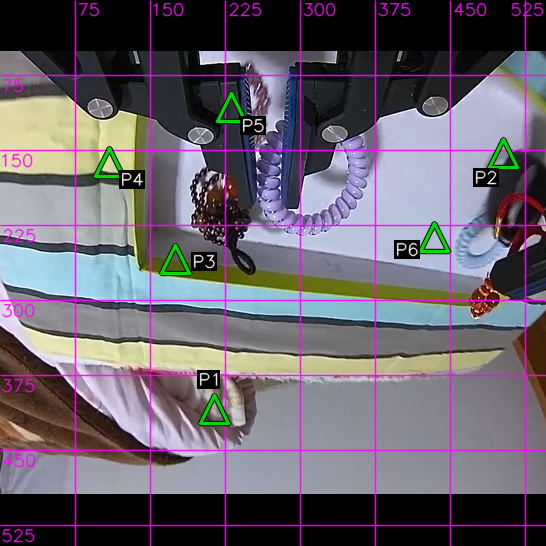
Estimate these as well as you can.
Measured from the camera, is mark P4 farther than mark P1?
No.
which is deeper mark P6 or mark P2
Mark P6.
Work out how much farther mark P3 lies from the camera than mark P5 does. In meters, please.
0.099 m.
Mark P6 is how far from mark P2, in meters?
0.079 m.
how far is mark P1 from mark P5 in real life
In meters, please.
0.535 m.
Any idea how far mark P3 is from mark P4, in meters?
0.064 m.
